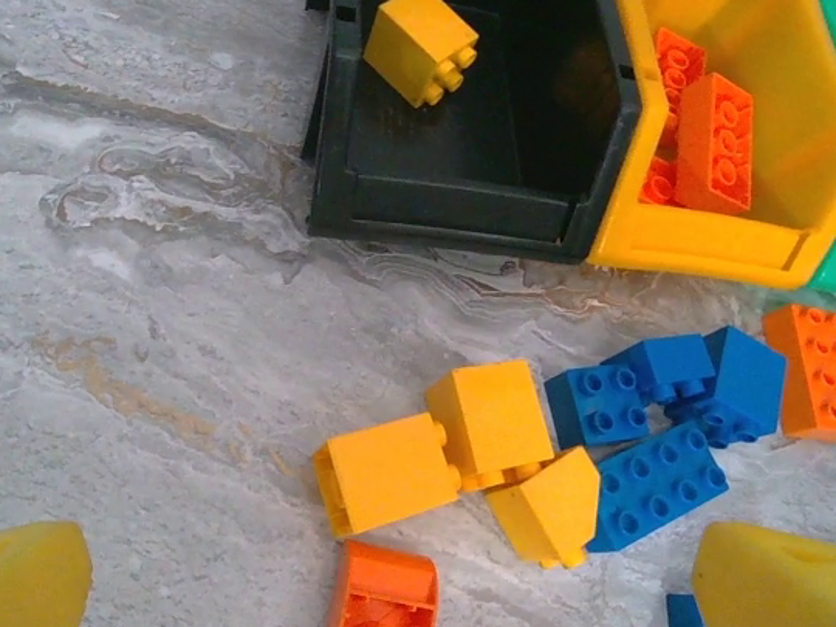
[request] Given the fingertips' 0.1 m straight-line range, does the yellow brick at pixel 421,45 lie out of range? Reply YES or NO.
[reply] YES
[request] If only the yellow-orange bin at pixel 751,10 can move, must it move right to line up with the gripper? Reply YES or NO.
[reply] NO
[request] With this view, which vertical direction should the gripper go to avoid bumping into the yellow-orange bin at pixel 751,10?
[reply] Down
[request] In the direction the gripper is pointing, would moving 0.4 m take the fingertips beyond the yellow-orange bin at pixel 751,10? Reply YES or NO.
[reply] YES
